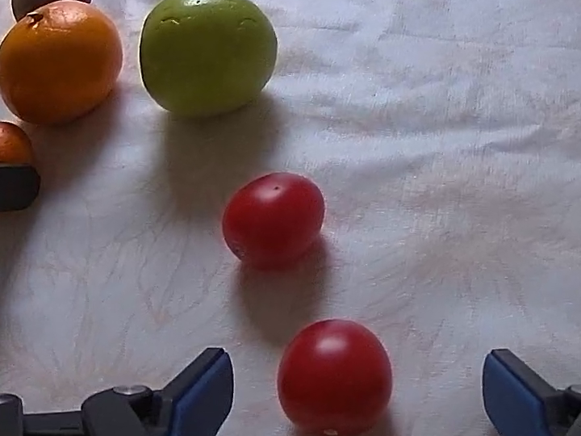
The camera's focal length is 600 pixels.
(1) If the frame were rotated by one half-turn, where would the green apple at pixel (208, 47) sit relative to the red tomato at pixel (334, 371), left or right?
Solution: right
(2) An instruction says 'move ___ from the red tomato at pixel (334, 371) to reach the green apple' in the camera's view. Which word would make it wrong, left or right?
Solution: right
